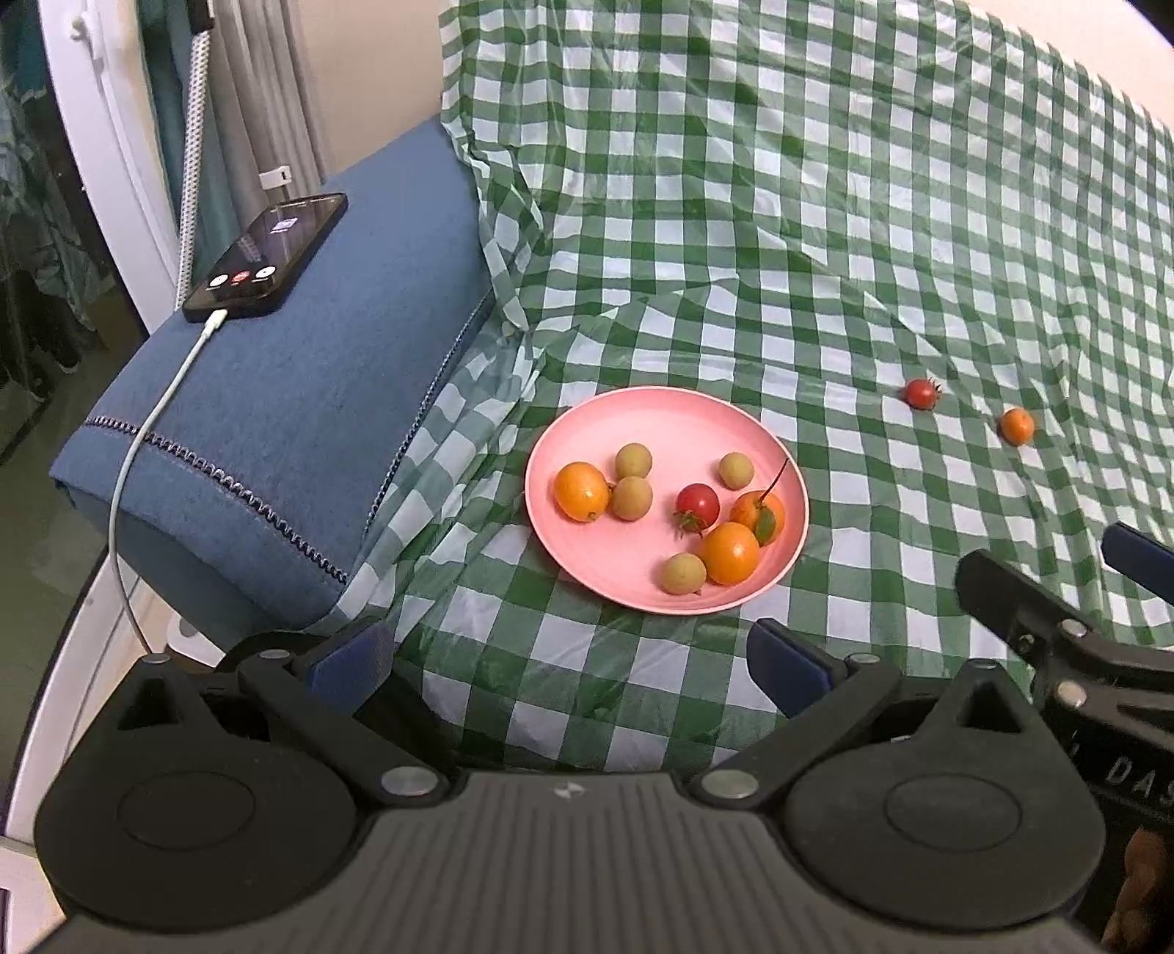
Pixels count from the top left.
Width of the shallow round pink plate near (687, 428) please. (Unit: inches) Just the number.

7.6

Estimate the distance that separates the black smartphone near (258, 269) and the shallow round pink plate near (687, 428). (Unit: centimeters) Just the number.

33.2

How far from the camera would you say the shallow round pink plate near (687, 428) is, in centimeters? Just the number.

41.8

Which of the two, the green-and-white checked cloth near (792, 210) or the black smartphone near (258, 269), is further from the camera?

green-and-white checked cloth

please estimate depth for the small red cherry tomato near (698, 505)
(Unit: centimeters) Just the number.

34.9

